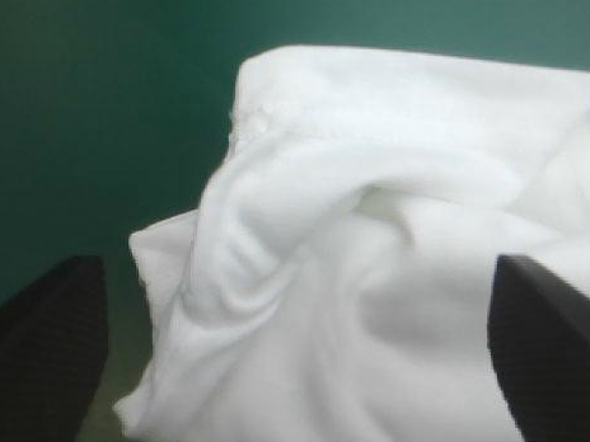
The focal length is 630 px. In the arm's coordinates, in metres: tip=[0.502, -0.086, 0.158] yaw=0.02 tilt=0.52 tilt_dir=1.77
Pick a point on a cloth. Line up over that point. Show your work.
Cloth: pixel (368, 127)
Going straight down, the gripper lands at: (323, 274)
Gap right in the picture ≈ 0.015 m
Gap up in the picture ≈ 0.041 m
Picture right, in the arm's axes = (cos(yaw), sin(yaw)) = (cos(0.02), sin(0.02)) = (1.000, 0.020)
Picture up, in the arm's axes = (-sin(yaw), cos(yaw)) = (-0.020, 1.000)
Move = gap right × picture right + gap up × picture up = 0.015 × (1.000, 0.020) + 0.041 × (-0.020, 1.000) = (0.014, 0.041) m
Target = tip + move = (0.502, -0.086) + (0.014, 0.041) = (0.516, -0.045) m
Distance to move = √(0.014² + 0.041²) = 0.043 m
Lined up already (within 0.02 m)? 0.043 ≥ 0.02, so no
